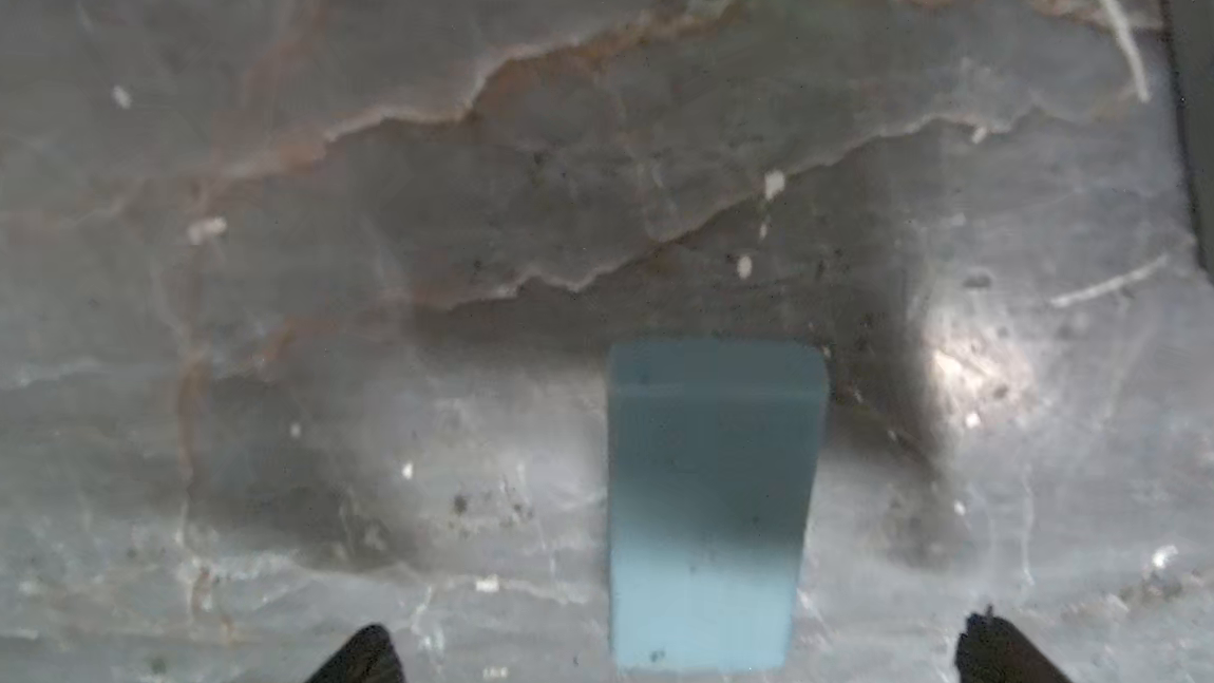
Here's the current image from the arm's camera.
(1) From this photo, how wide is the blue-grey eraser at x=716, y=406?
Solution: A gripper closing on the blue-grey eraser at x=716, y=406 needs an opening of about 2.4 cm.
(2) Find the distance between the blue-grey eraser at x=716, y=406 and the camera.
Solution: In camera coordinates, the blue-grey eraser at x=716, y=406 has a depth of 8.0 cm.
